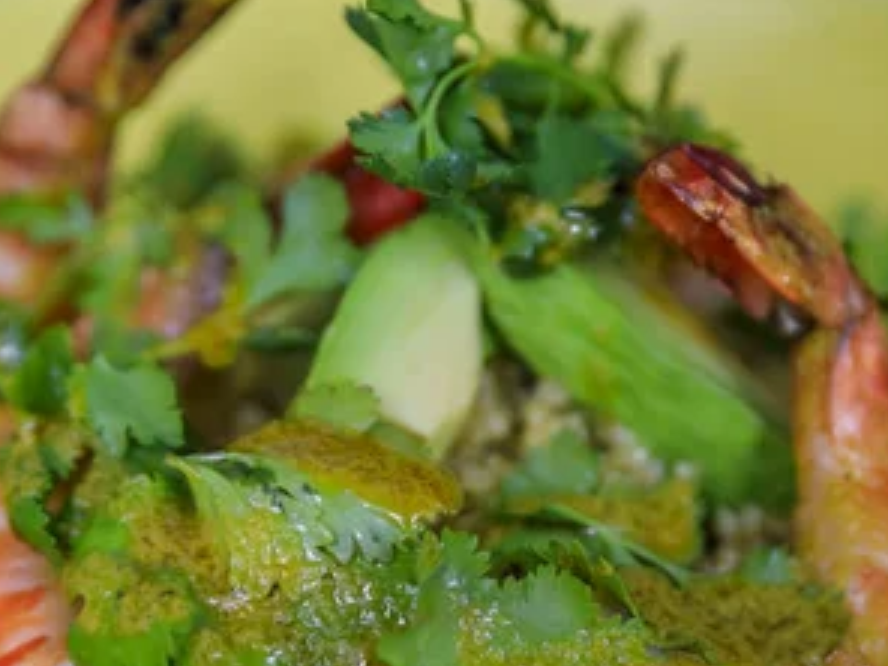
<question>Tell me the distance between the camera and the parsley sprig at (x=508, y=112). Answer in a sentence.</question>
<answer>It's roughly 349 mm from the lens.</answer>
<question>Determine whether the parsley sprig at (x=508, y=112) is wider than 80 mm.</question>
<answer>nope</answer>
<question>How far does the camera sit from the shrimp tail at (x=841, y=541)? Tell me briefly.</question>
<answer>336 mm.</answer>
